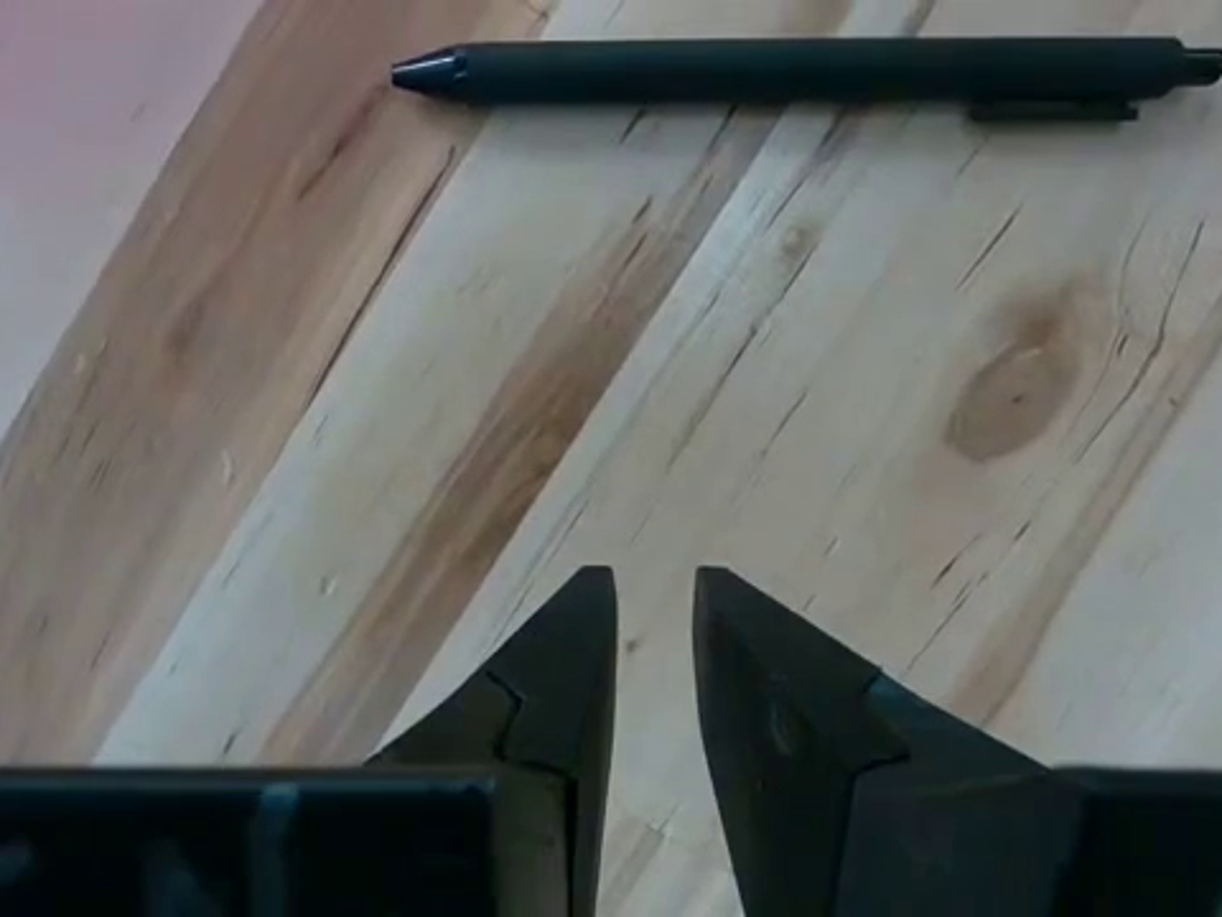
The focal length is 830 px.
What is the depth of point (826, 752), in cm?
6.3
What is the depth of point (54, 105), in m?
0.146
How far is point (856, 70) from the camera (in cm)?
14.3
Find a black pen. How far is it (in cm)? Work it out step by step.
Pixel: (815, 72)
Opposite edges: (390, 78), (1220, 78)
Size in pixels = 1220 - 390 = 830 px
Physical size ≈ 14.7 cm
Distance = focal length * physical size / size in pixels = 830 * 14.7 / 830 = 14.7 cm
